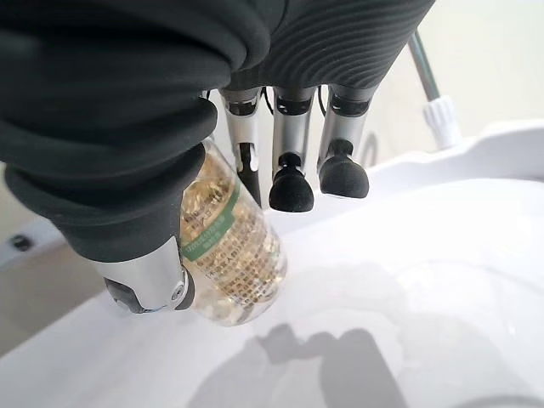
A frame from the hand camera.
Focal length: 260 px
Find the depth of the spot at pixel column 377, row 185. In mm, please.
384

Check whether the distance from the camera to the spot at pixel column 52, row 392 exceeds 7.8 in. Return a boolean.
true

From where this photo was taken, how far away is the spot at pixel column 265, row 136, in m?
0.601

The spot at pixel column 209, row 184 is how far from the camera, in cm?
11.7

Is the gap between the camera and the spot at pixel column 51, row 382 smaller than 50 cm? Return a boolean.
true

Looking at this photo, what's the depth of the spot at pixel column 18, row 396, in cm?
25.3

